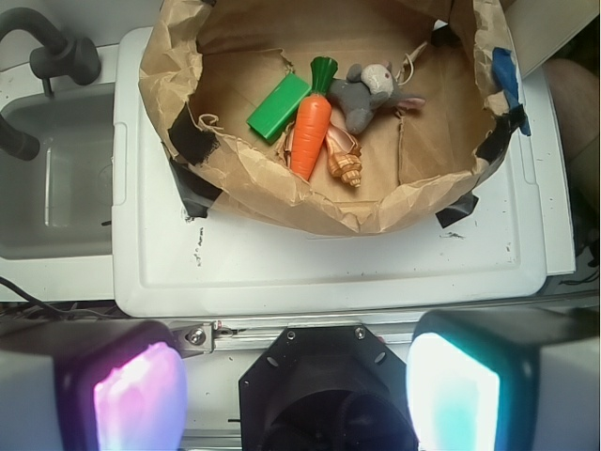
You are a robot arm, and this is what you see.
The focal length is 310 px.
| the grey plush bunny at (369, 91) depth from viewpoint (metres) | 0.259 |
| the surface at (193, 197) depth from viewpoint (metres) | 0.250 |
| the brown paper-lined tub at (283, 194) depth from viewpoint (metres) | 0.167 |
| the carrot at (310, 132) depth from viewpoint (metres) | 0.258 |
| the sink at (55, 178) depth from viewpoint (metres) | 0.361 |
